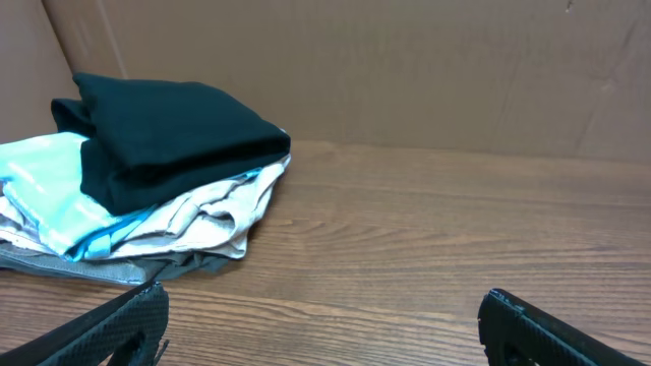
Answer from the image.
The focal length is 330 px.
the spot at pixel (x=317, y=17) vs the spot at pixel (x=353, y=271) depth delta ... 169 millimeters
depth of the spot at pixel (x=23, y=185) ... 300 millimeters
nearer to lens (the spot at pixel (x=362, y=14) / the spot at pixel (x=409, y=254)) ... The spot at pixel (x=409, y=254)
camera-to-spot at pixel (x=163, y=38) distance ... 544 millimeters
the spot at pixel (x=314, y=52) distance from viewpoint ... 531 millimeters
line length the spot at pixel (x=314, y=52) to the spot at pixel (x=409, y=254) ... 354 millimeters
